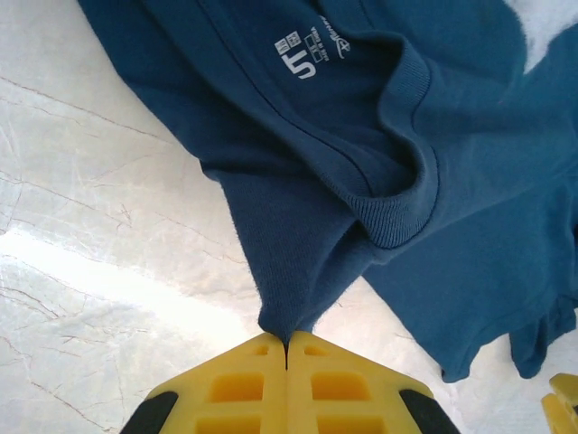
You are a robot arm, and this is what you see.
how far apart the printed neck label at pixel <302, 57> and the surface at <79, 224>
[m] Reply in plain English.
The straight-line distance between the printed neck label at pixel <302, 57> and the surface at <79, 224> is 0.129 meters.

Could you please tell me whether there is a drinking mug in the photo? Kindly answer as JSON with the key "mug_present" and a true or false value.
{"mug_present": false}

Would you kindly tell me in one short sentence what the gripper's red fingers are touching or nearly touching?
The gripper's fingers are actually yellow, and they are at the edge of the blue fabric.

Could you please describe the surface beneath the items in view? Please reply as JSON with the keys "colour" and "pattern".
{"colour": "off-white", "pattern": "marble-like with thin veins"}

